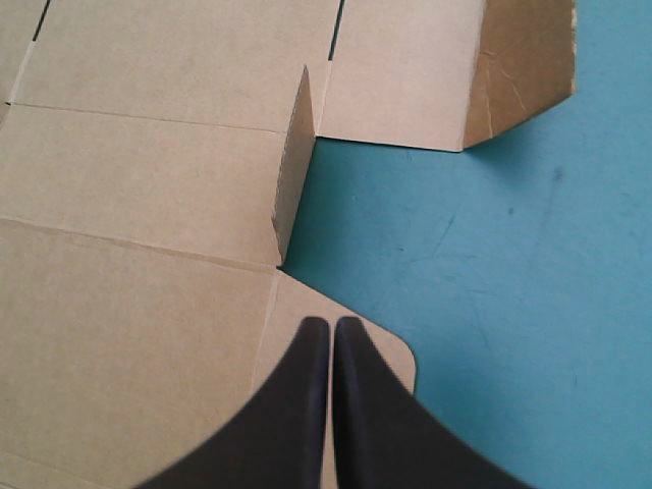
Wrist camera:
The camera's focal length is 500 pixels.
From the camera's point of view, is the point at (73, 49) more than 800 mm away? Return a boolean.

false

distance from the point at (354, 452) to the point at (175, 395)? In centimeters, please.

30.1

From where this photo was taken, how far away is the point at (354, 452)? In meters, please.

0.070

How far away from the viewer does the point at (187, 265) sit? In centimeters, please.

36.1

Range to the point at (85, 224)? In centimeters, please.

38.9

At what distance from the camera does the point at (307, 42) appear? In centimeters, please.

38.5

